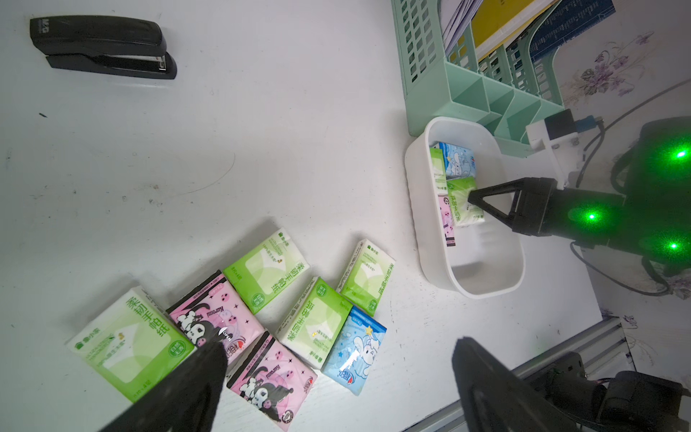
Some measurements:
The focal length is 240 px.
The lateral correction needed for the light green pack at (x=272, y=266) is to the left.
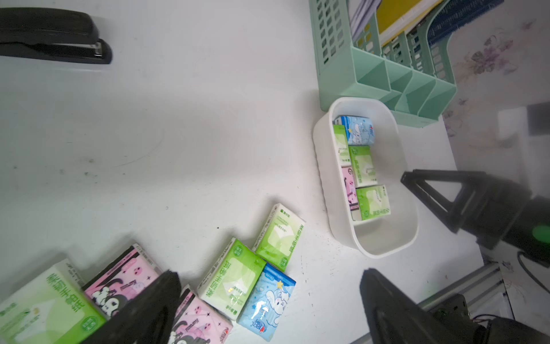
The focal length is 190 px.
The lateral correction needed for the light green pack at (x=228, y=283) is to the left.
